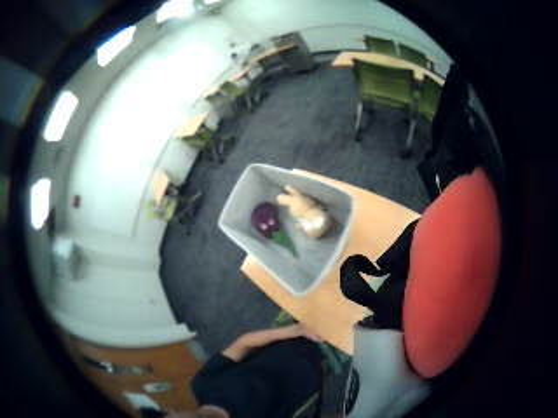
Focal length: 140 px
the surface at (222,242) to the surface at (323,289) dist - 148.8 centimetres
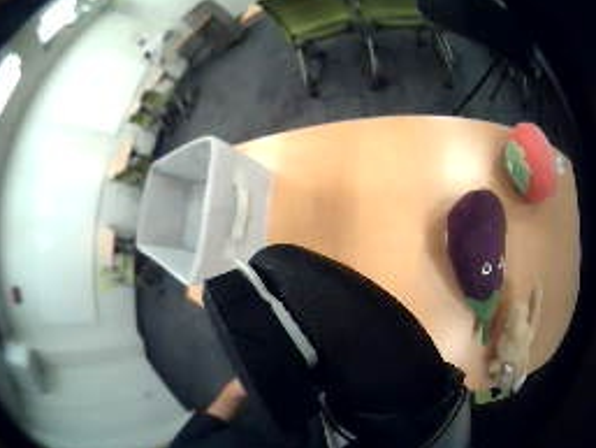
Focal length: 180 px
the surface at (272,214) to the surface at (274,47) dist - 215.2 centimetres
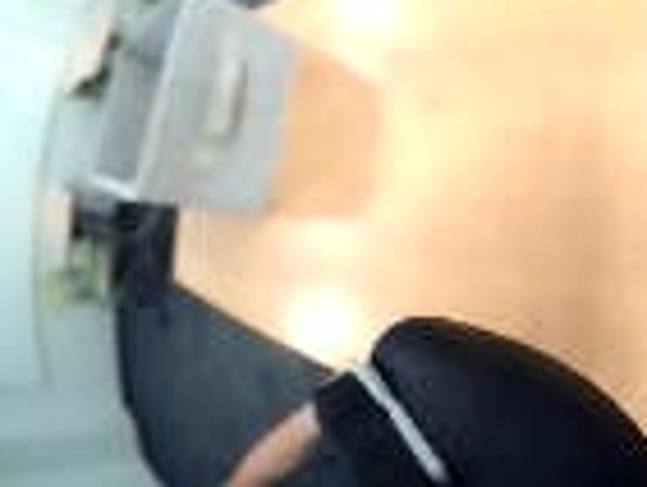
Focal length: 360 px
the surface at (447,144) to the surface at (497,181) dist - 5.5 centimetres
